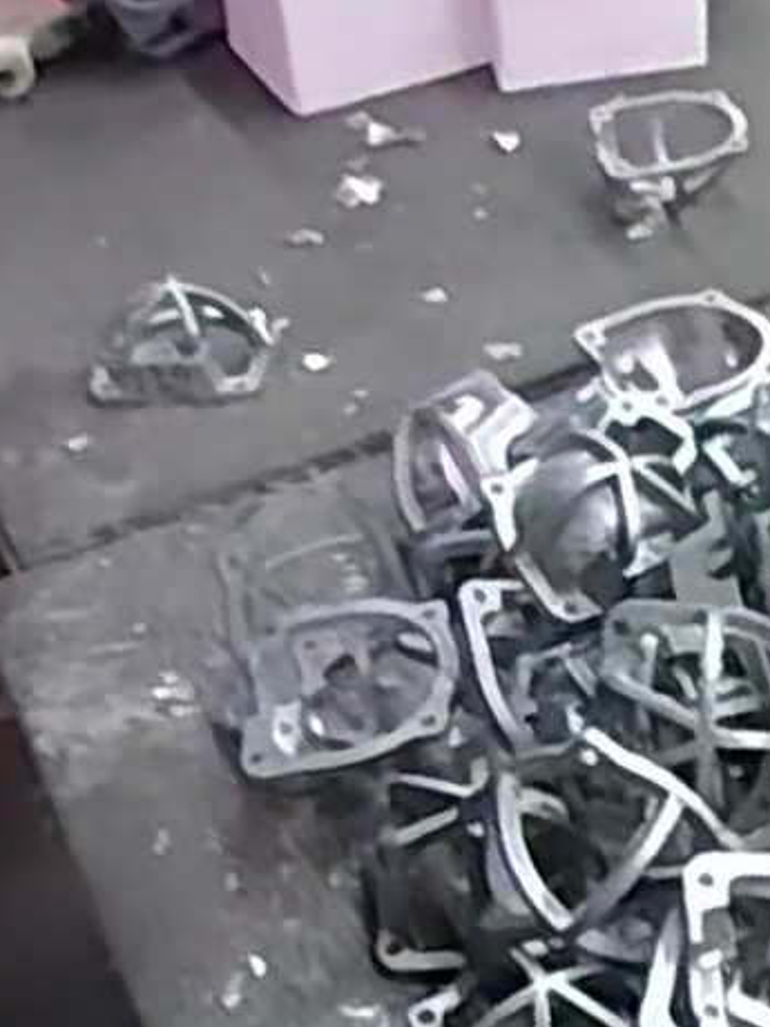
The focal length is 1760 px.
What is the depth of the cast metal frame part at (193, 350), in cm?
84.9
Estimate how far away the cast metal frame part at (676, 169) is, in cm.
93.1
